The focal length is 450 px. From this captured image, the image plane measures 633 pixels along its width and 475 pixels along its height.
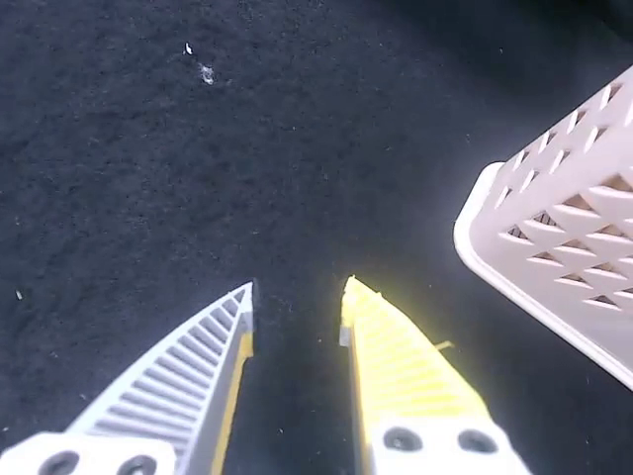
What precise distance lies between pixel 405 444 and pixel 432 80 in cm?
23.2

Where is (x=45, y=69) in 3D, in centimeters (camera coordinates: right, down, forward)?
(-11.0, -6.9, 19.2)

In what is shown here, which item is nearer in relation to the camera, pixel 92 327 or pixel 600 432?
pixel 92 327

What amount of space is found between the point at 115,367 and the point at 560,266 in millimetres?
183

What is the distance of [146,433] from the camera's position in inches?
3.09

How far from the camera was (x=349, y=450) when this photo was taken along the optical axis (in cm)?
17.2

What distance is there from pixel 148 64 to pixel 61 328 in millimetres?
122

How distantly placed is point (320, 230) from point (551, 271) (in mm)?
103

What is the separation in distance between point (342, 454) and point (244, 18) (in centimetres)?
21.2

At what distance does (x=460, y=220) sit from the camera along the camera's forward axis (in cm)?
23.1

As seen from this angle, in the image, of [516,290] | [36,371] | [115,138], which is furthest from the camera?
[516,290]

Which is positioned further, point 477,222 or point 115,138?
point 477,222

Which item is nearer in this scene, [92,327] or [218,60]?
[92,327]

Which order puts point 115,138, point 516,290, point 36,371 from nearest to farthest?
point 36,371, point 115,138, point 516,290

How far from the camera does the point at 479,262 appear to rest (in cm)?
22.1

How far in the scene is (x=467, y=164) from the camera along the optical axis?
0.248 metres

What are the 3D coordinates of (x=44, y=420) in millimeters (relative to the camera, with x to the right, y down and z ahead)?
(-84, 61, 145)

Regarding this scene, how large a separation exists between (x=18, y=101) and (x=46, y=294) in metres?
0.082

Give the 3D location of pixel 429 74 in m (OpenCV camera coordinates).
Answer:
(0.074, -0.092, 0.266)

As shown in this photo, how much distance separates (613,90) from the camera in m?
0.181

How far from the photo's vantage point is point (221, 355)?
102 mm

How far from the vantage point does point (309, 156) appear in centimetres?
21.7

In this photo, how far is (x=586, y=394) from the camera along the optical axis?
214 millimetres
